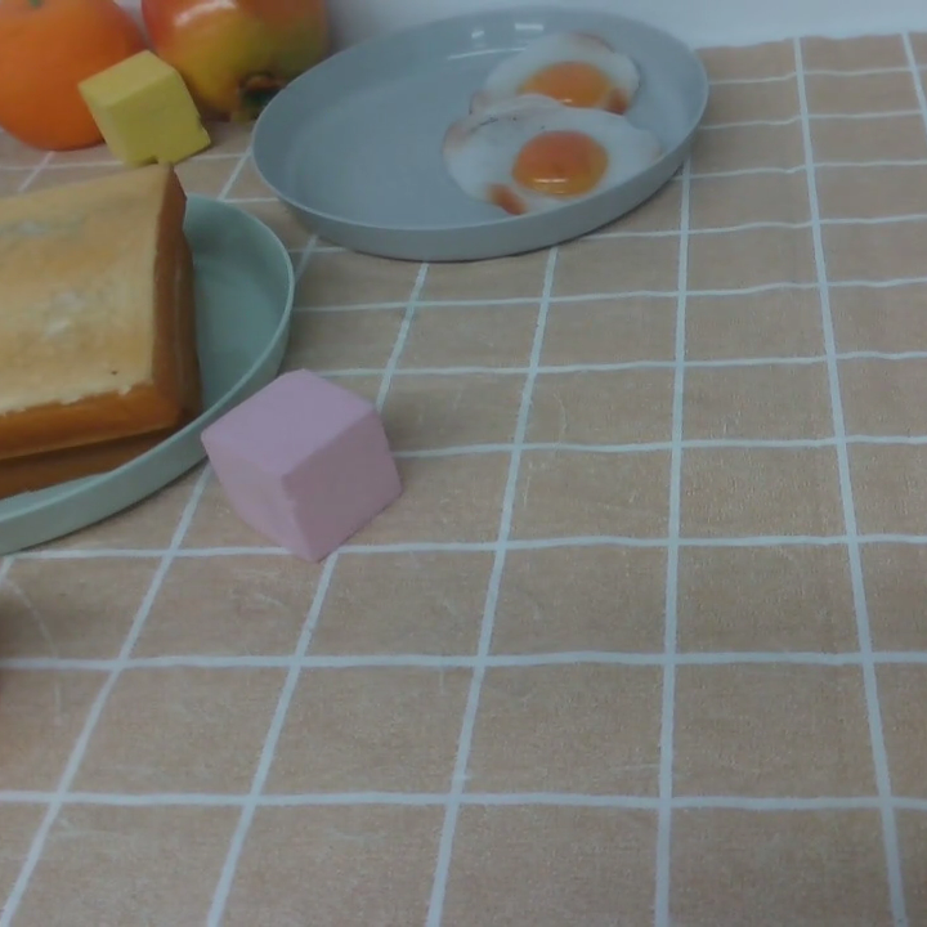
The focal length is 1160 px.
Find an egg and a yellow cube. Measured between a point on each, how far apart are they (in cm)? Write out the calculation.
Egg: pixel (536, 152), depth ≈ 46.4 cm
Yellow cube: pixel (134, 94), depth ≈ 49.1 cm
Difference across the image ≈ 17.2 cm
Depth difference = 49.1 - 46.4 = 2.7 cm
Straight-line distance = sqrt(difference across the image^2 + depth difference^2) = sqrt(17.2^2 + 2.7^2) = 17.4 cm
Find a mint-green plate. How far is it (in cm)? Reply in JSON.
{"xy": [243, 265], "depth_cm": 43.5}
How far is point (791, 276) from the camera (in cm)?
40.8
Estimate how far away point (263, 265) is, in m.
0.43
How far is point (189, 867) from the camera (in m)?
0.26
